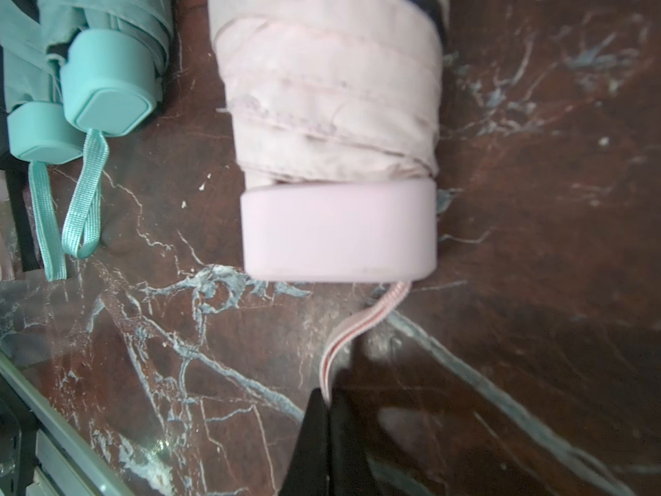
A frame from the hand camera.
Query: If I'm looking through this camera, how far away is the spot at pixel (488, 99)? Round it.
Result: That's 0.08 meters.
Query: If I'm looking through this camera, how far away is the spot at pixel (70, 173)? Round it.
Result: That's 0.20 meters.
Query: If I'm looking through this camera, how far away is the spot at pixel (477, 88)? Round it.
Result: That's 0.08 meters.
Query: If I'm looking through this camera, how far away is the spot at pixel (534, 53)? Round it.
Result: That's 0.07 meters.
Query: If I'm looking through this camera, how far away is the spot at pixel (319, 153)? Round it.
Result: That's 0.07 meters.
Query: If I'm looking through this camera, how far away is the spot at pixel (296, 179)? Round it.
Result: That's 0.07 meters.
